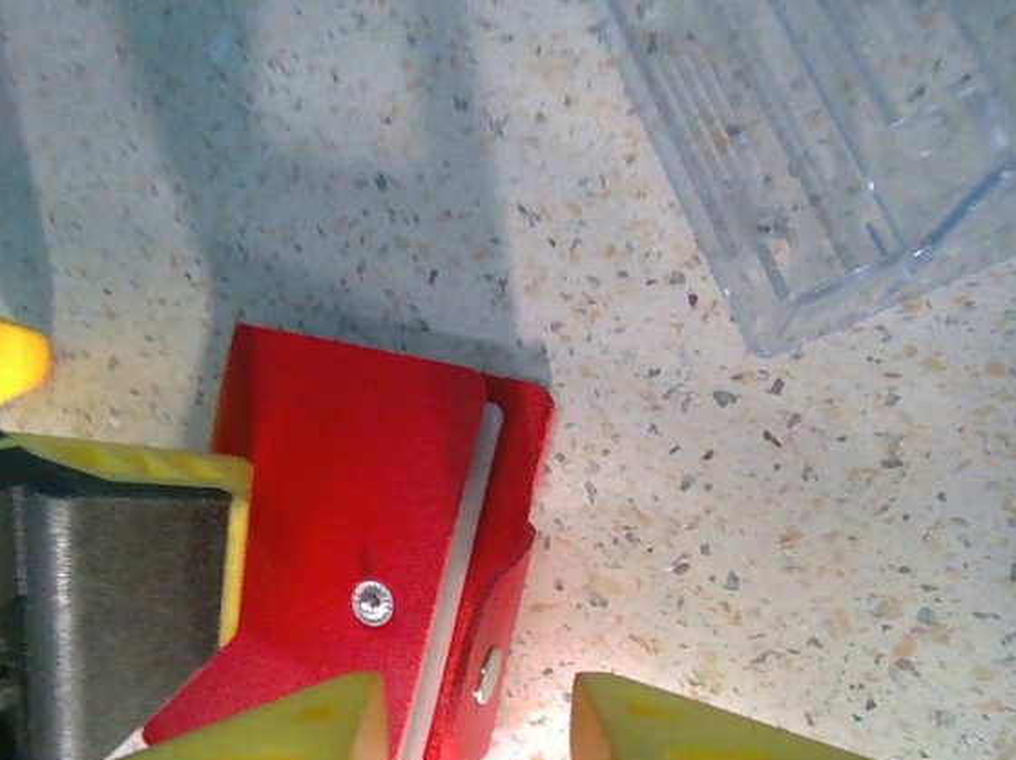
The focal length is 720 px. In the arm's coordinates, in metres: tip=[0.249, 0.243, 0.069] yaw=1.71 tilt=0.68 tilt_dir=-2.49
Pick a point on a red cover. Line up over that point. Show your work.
Red cover: pixel (358, 438)
Where the gripper would land: (584, 642)
Error right in the picture ≈ -0.044 m
Error up in the picture ≈ 0.044 m
Picture right, in the arm's axes = (cos(yaw), sin(yaw)) = (cos(1.71), sin(1.71)) = (-0.139, 0.990)
Picture up, in the arm's axes = (-sin(yaw), cos(yaw)) = (-0.990, -0.139)
Move = error right × picture right + error up × picture up = -0.044 × (-0.139, 0.990) + 0.044 × (-0.990, -0.139) = (-0.037, -0.050) m
New position = tip + move = (0.249, 0.243) + (-0.037, -0.050) = (0.212, 0.193) m
Length of the move = √((-0.037)² + (-0.050)²) = 0.062 m
Lined up before the move (within 0.02 m)? 0.062 ≥ 0.02, so no
